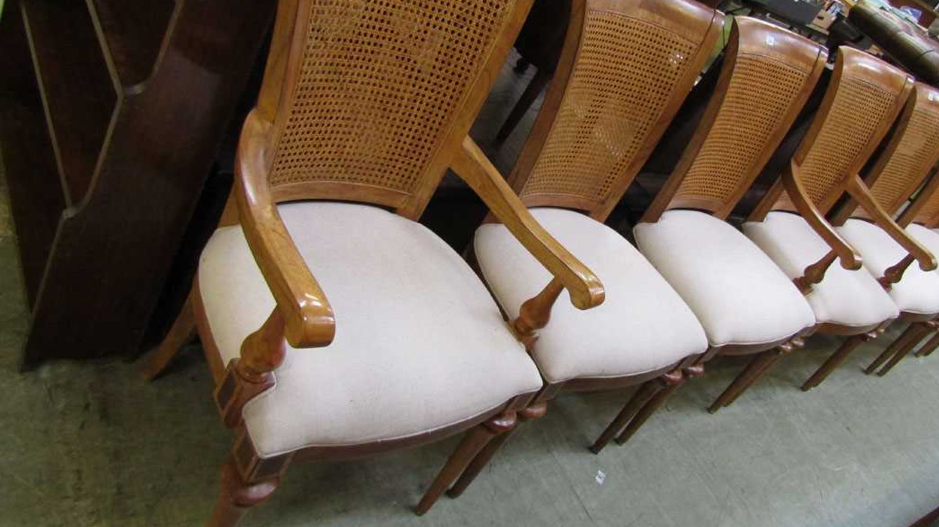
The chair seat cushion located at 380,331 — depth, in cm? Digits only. 115.7
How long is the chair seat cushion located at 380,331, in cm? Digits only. 51.4
